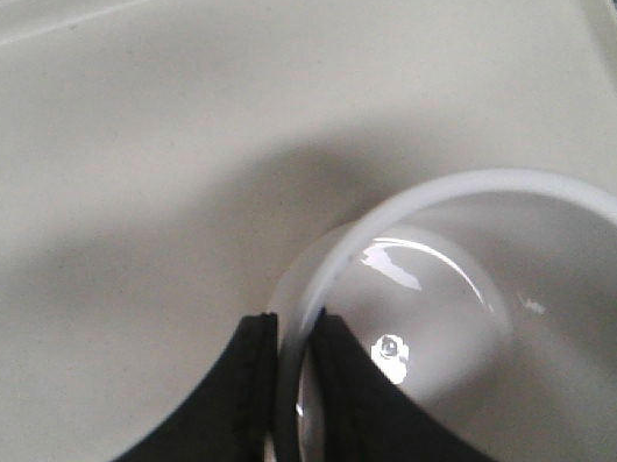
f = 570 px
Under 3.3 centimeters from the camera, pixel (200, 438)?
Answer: no
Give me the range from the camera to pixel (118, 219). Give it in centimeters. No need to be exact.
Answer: 19 centimeters
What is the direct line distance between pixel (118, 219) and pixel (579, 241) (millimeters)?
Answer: 136 millimeters
